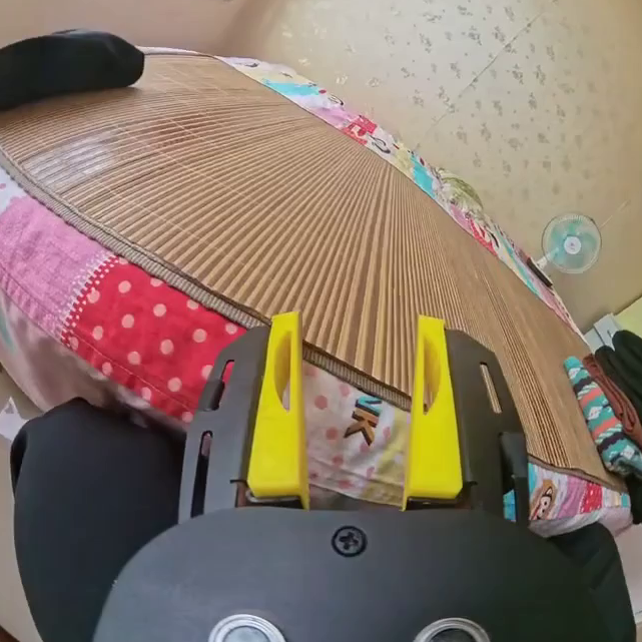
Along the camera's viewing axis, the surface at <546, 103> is eighty-five centimetres out.
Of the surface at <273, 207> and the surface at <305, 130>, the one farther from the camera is the surface at <305, 130>.
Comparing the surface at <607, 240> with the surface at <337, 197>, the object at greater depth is the surface at <607, 240>.
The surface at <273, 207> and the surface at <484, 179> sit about one hundred forty-two centimetres from each other.
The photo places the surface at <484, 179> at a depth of one hundred twenty-one centimetres.
